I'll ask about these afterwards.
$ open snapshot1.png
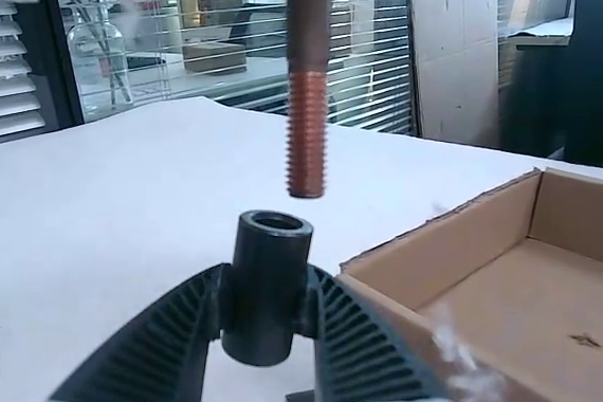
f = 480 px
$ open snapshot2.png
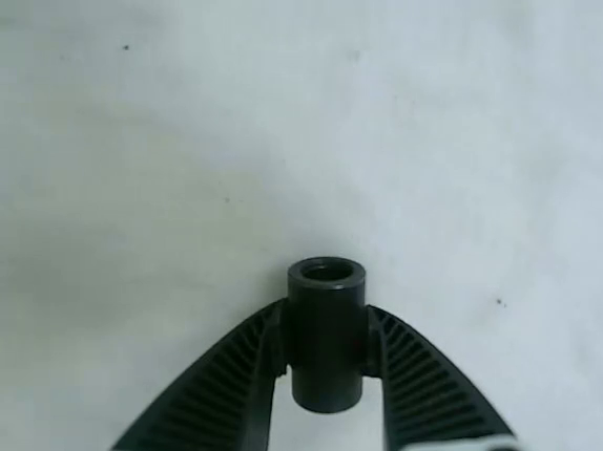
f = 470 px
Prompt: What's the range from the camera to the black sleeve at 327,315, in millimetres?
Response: 115 millimetres

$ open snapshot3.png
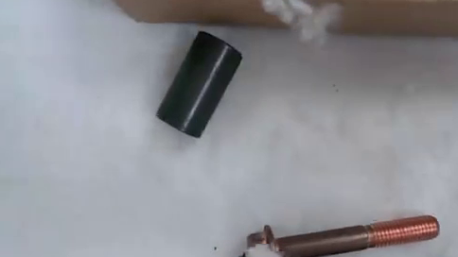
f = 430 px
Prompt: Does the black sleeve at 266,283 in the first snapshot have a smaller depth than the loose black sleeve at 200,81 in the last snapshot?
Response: Yes

